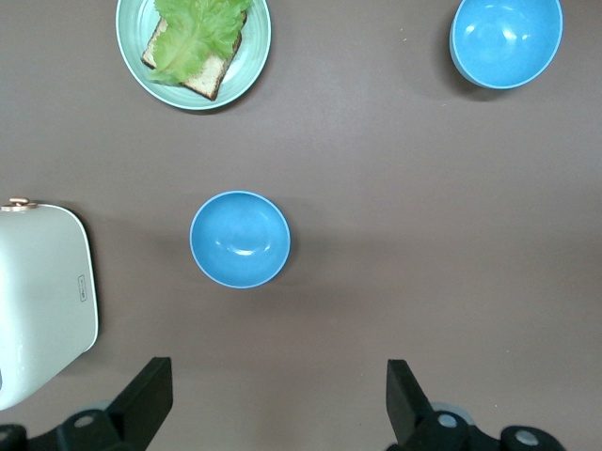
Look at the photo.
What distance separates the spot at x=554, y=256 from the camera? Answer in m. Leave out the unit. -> 0.549
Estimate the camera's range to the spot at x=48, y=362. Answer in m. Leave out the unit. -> 0.449
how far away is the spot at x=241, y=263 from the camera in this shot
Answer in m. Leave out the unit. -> 0.537
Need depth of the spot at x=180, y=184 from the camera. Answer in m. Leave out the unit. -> 0.529
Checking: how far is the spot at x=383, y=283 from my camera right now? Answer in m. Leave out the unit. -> 0.558
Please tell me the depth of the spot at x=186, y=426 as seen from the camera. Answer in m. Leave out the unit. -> 0.605
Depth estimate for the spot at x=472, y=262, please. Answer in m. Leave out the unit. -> 0.551
